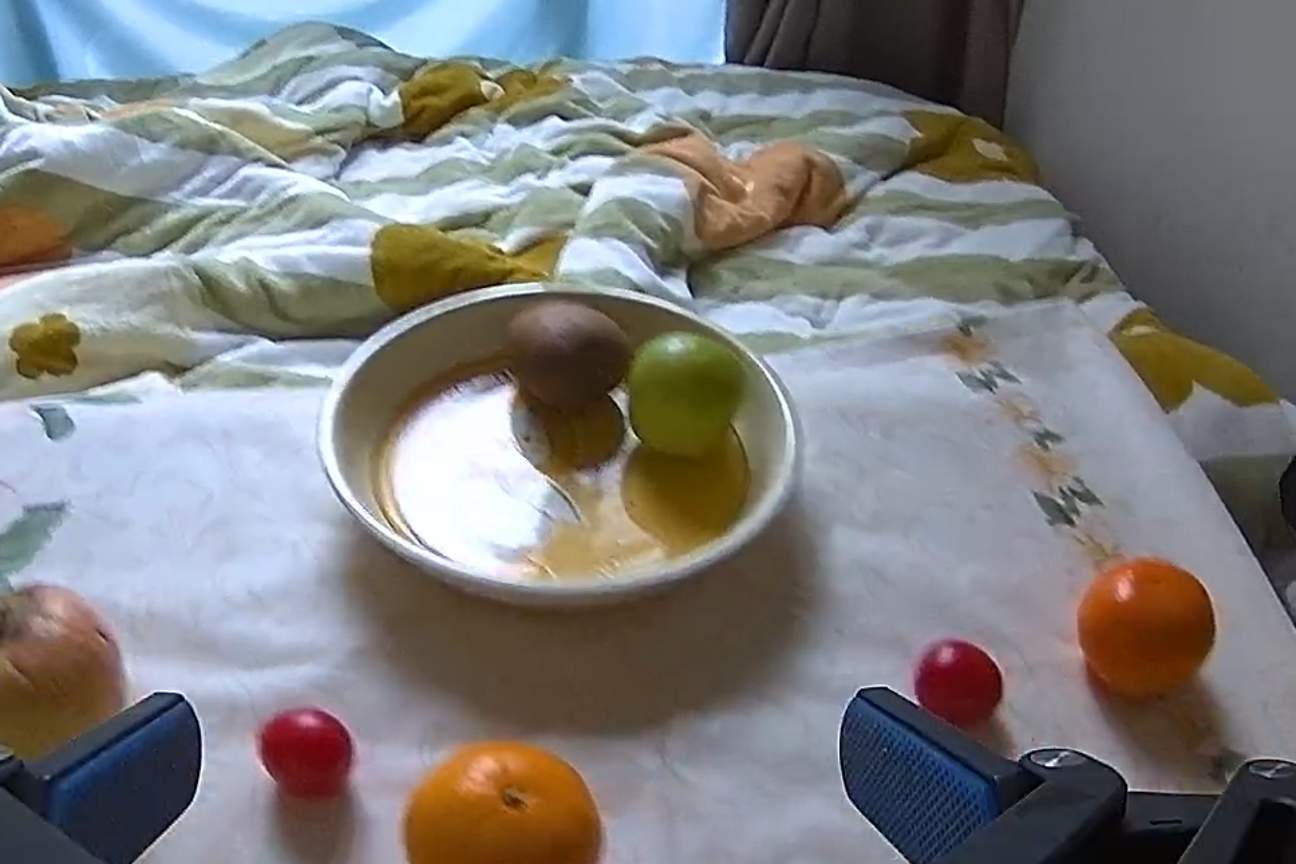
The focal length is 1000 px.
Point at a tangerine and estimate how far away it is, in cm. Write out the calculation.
Pixel: (500, 835)
Endpoints: (403, 837), (603, 837)
Span in pixels = 603 - 403 = 200 px
Physical span ≈ 5.6 cm
Depth = focal length · physical span / span in pixels = 1000 · 5.6 / 200 = 28.0 cm
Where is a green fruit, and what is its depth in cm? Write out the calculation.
Pixel: (686, 381)
Endpoints: (686, 332), (686, 456)
Span in pixels = 456 - 332 = 124 px
Physical span ≈ 5.1 cm
Depth = focal length · physical span / span in pixels = 1000 · 5.1 / 124 = 41.1 cm
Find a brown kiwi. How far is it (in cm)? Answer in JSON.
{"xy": [567, 351], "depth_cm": 42.8}
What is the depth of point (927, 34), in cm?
135.5
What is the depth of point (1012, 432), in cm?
44.6
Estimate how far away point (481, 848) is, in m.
0.255
